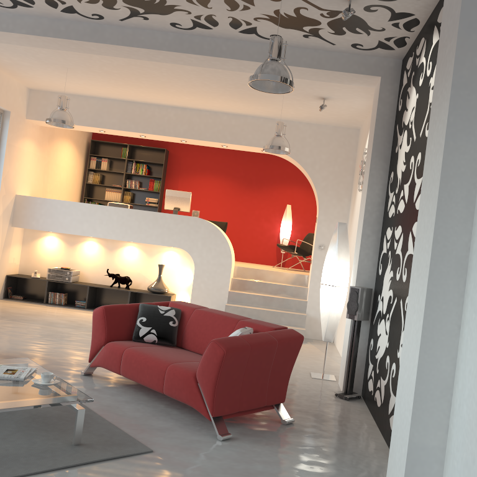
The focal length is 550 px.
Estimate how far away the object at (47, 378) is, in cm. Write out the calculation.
Edges: (32, 379), (60, 379)
Actual span ≈ 18.4 cm
Span in pixels = 60 - 32 = 28 px
Distance from the camera = focal length × actual span / span in pixels = 550 × 18.4 / 28 = 361.4 cm
